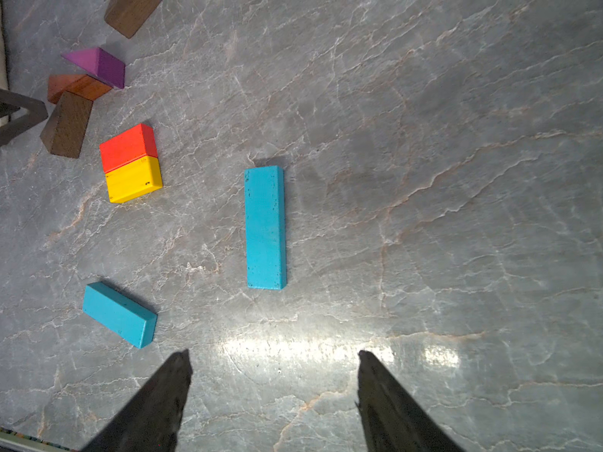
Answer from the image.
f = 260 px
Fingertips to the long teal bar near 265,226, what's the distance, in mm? 118 millimetres
